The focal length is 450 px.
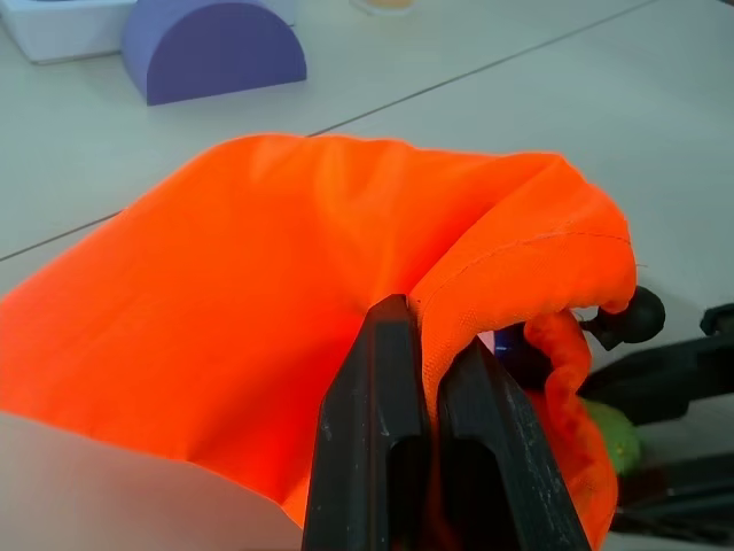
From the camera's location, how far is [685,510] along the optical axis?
0.350ft

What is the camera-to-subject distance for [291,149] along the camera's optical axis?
0.466 ft

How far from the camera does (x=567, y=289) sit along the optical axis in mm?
78

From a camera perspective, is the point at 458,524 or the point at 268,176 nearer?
the point at 458,524

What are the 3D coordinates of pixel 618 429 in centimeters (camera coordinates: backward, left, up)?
(-11.6, -6.5, -3.9)

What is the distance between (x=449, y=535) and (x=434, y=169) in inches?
3.34

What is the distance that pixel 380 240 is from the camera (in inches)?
4.34

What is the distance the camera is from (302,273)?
0.123 m

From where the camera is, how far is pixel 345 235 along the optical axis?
119mm

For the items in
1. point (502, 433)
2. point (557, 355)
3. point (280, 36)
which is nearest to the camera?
point (502, 433)

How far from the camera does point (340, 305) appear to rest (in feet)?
0.390

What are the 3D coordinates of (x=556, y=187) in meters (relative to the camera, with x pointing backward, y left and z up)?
(-0.096, -0.041, 0.019)

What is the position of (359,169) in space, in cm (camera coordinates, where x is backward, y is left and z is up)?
(-12.9, 0.2, 3.1)

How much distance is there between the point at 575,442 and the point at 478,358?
0.103 ft

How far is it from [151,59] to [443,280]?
0.228 meters

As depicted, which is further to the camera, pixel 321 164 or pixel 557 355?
pixel 321 164

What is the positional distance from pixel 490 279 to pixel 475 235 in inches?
0.49

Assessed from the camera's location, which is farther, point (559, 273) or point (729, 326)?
point (729, 326)

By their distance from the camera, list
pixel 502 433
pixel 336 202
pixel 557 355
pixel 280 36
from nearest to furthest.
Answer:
1. pixel 502 433
2. pixel 557 355
3. pixel 336 202
4. pixel 280 36

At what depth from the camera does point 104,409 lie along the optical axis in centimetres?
10.9

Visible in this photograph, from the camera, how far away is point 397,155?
0.129 m

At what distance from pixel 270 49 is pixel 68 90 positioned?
0.113 m

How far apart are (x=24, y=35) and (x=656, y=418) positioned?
344 millimetres
